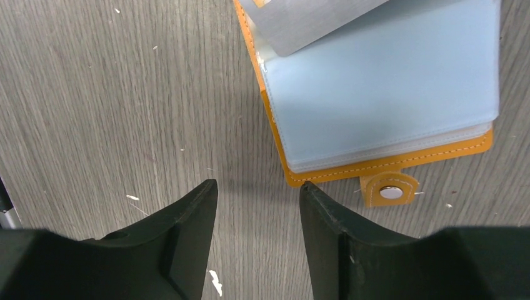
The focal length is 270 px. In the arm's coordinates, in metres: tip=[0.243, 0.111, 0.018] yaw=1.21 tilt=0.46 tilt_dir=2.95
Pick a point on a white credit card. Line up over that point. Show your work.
White credit card: pixel (293, 22)
Spot straight below the gripper: (258, 175)
Gap right in the picture: about 0.016 m
Gap up in the picture: about 0.081 m
Picture right, in the arm's axes = (cos(yaw), sin(yaw)) = (cos(1.21), sin(1.21)) = (0.353, 0.936)
Picture up, in the arm's axes = (-sin(yaw), cos(yaw)) = (-0.936, 0.353)
Move = gap right * picture right + gap up * picture up = 0.016 * (0.353, 0.936) + 0.081 * (-0.936, 0.353) = (-0.070, 0.044) m
Goal = tip + move = (0.243, 0.111) + (-0.070, 0.044) = (0.173, 0.155) m
Length of the move = sqrt((-0.070)^2 + 0.044^2) = 0.083 m
Lined up before the move (within 0.02 m)? 0.083 >= 0.02, so no
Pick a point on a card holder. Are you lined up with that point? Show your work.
Card holder: pixel (381, 96)
Spot straight below the gripper: (258, 175)
Gap right in the picture: about 0.057 m
Gap up in the picture: about 0.051 m
Picture right, in the arm's axes = (cos(yaw), sin(yaw)) = (cos(1.21), sin(1.21)) = (0.353, 0.936)
Picture up, in the arm's axes = (-sin(yaw), cos(yaw)) = (-0.936, 0.353)
Move = gap right * picture right + gap up * picture up = 0.057 * (0.353, 0.936) + 0.051 * (-0.936, 0.353) = (-0.028, 0.071) m
Goal = tip + move = (0.243, 0.111) + (-0.028, 0.071) = (0.215, 0.182) m
Length of the move = sqrt((-0.028)^2 + 0.071^2) = 0.076 m
Lined up (within 0.02 m)? 0.076 >= 0.02, so no
